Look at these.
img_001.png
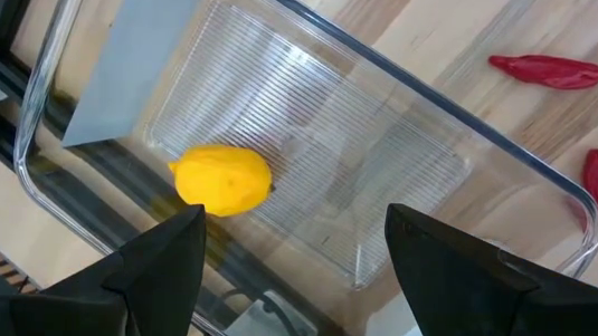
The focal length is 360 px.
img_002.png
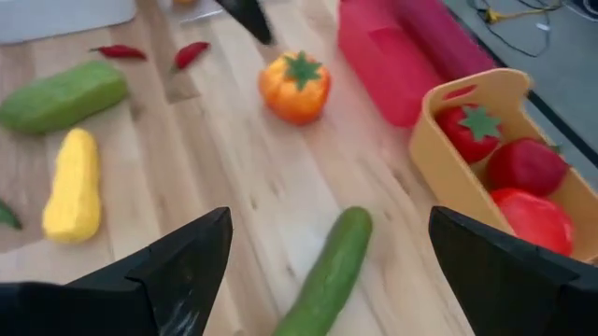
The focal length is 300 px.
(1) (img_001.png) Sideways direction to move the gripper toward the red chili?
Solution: right
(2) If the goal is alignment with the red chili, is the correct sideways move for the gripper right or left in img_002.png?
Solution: left
